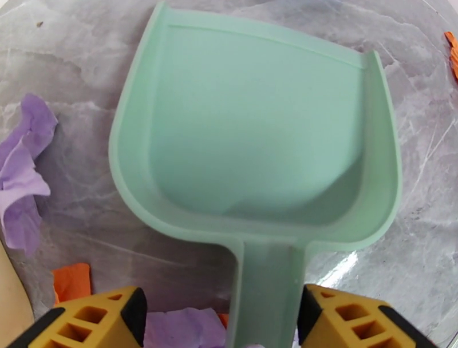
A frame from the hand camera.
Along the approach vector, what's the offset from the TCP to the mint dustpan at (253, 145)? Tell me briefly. 5.6cm ahead.
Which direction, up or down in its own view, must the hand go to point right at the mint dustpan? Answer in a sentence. I'd say up.
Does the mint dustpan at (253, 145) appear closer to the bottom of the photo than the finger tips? No.
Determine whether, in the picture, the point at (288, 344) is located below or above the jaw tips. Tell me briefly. In the picture, the point at (288, 344) is below the jaw tips.
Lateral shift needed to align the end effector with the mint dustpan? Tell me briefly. Around 1.3cm right.
